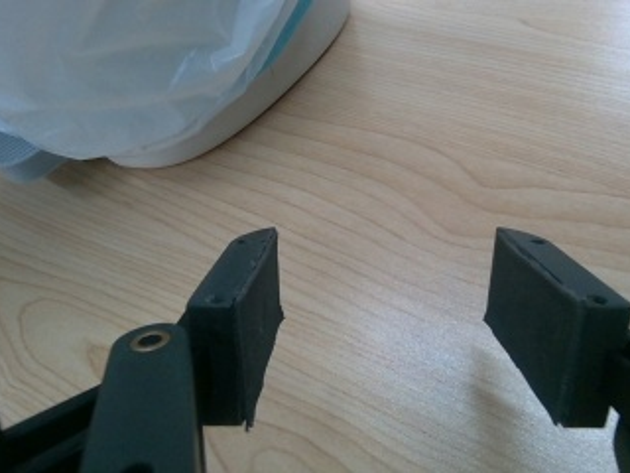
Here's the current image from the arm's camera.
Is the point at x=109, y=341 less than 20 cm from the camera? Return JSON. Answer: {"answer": true}
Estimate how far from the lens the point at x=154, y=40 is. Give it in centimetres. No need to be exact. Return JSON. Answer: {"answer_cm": 14}
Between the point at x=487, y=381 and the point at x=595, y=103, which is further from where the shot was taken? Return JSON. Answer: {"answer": "point at x=595, y=103"}
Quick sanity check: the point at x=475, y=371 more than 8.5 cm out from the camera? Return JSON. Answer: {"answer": true}
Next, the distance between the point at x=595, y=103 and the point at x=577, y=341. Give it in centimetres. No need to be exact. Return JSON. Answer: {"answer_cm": 15}
